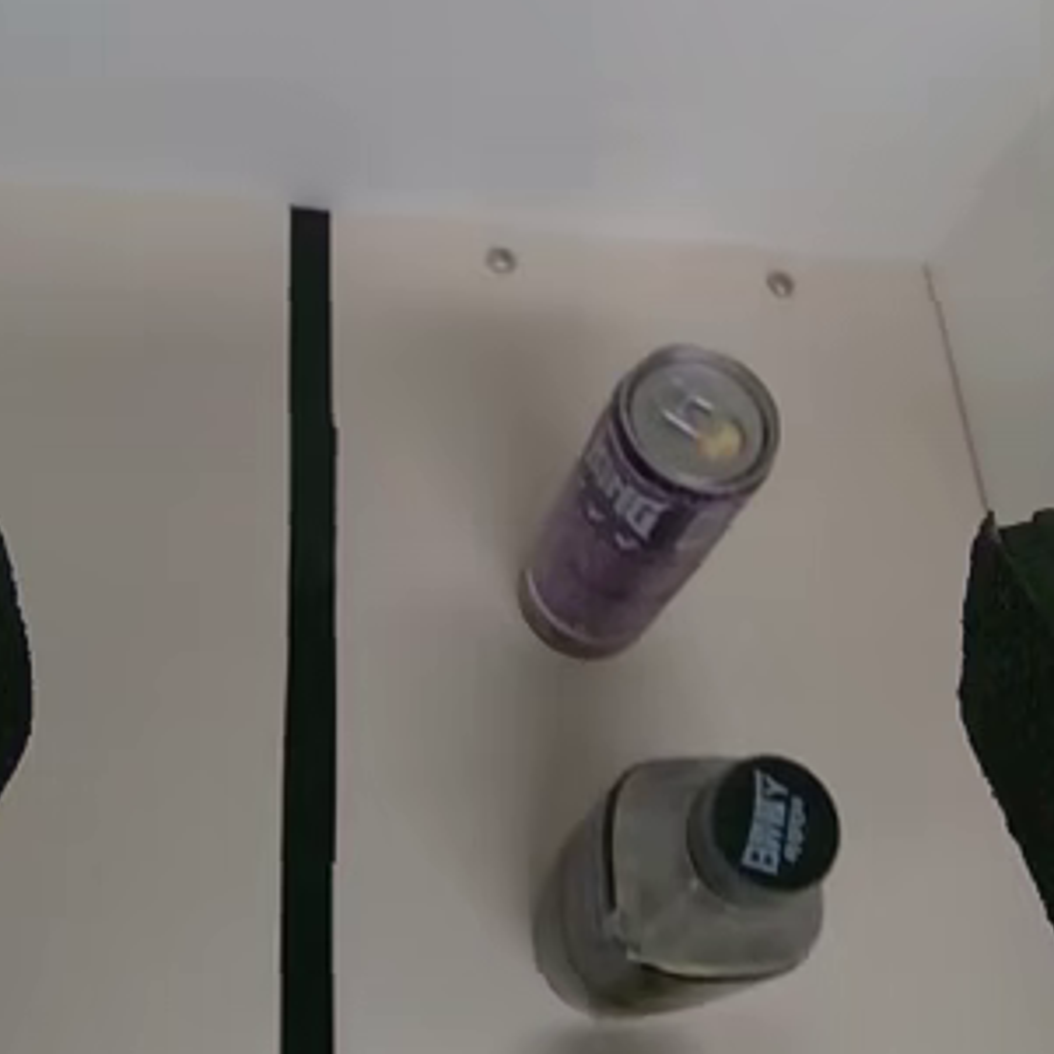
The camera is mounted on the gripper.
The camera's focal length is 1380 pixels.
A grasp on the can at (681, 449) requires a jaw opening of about 52 mm.
